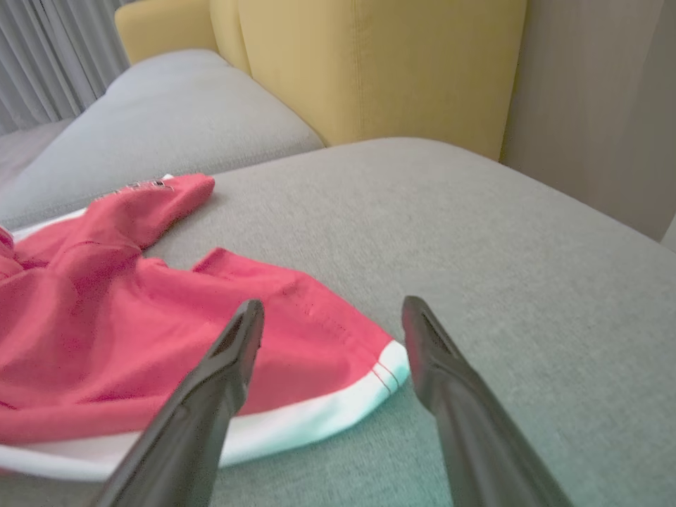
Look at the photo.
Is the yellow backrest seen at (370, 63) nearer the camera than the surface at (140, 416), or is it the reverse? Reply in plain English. Between the yellow backrest seen at (370, 63) and the surface at (140, 416), the lens is nearest to the surface at (140, 416).
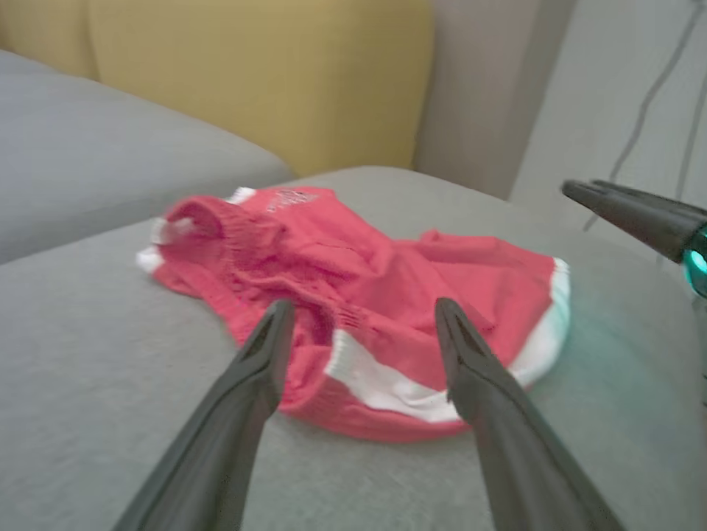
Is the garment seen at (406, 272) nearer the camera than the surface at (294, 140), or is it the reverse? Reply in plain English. Between the garment seen at (406, 272) and the surface at (294, 140), the lens is nearest to the garment seen at (406, 272).
